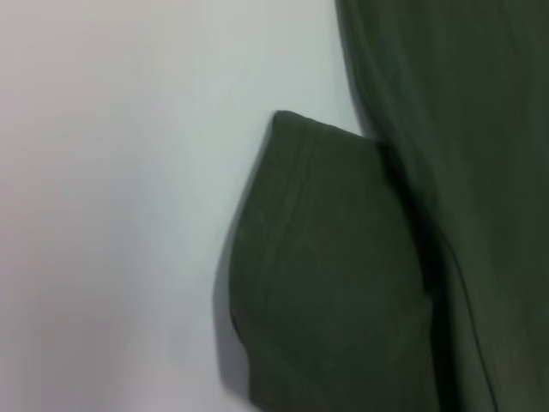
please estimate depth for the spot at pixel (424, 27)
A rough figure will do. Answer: 281 millimeters
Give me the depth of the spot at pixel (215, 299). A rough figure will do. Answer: 191 millimeters
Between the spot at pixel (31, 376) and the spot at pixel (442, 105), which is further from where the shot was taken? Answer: the spot at pixel (442, 105)
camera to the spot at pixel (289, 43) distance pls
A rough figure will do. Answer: 249 millimeters
